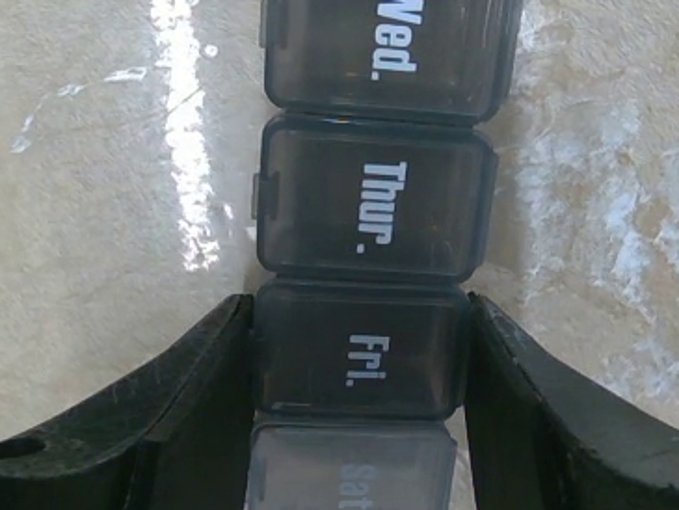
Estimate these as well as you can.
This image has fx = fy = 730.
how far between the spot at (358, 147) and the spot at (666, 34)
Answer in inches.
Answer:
2.5 in
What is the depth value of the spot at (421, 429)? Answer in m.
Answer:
0.139 m
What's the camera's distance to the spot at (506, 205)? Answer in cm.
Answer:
14.6 cm
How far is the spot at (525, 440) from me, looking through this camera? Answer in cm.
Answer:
9.2 cm
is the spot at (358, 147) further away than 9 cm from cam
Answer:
Yes
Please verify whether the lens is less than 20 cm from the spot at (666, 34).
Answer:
Yes
